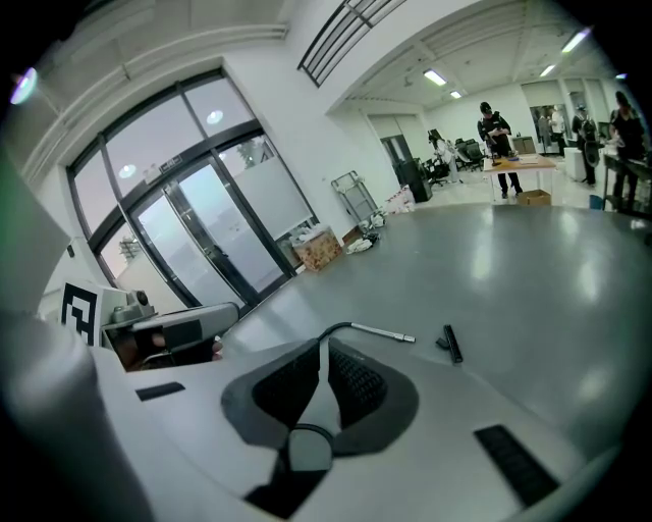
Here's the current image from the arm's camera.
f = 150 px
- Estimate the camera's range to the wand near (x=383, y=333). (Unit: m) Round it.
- 1.0 m
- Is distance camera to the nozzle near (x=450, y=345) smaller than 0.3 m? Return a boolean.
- false
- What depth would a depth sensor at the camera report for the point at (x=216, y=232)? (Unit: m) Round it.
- 2.1 m
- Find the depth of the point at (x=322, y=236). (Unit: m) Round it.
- 2.4 m
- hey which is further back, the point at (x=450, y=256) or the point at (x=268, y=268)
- the point at (x=268, y=268)
